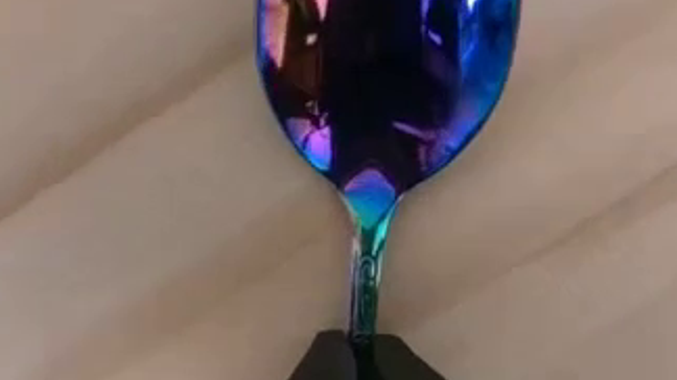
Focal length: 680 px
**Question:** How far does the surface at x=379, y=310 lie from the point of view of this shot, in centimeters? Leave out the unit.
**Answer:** 10.8

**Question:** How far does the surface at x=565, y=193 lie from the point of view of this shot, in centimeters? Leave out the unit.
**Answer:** 10.6

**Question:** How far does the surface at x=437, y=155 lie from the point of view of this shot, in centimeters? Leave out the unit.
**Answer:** 9.8

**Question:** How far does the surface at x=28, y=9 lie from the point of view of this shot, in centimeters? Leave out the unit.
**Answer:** 10.3

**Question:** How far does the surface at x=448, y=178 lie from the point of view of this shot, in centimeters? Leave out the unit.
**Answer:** 10.6

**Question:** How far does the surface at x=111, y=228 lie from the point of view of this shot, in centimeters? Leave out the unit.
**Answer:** 10.7

